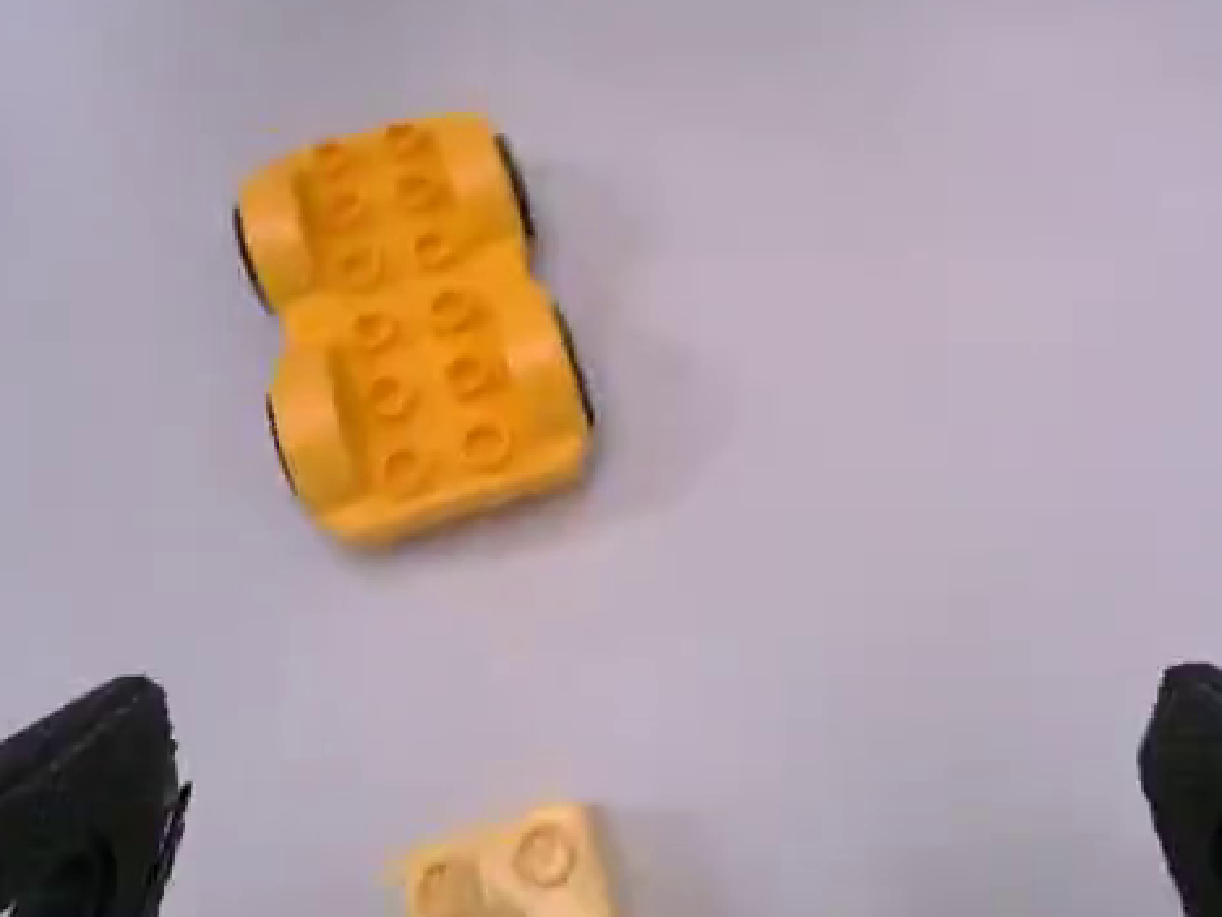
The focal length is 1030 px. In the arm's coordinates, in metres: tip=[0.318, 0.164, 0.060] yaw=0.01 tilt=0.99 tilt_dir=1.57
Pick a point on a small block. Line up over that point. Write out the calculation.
Small block: pixel (515, 889)
Where the gripper would land: (664, 842)
Offset right in the picture ≈ -0.023 m
Offset up in the picture ≈ -0.009 m
Picture right, in the arm's axes = (cos(yaw), sin(yaw)) = (cos(0.01), sin(0.01)) = (1.000, 0.010)
Picture up, in the arm's axes = (-sin(yaw), cos(yaw)) = (-0.010, 1.000)
Move = offset right × picture right + offset up × picture up = -0.023 × (1.000, 0.010) + (-0.009) × (-0.010, 1.000) = (-0.023, -0.009) m
New position = tip + move = (0.318, 0.164) + (-0.023, -0.009) = (0.295, 0.155) m
Length of the move = √((-0.023)² + (-0.009)²) = 0.025 m
Already lined up (within 0.02 m)? 0.025 ≥ 0.02, so no
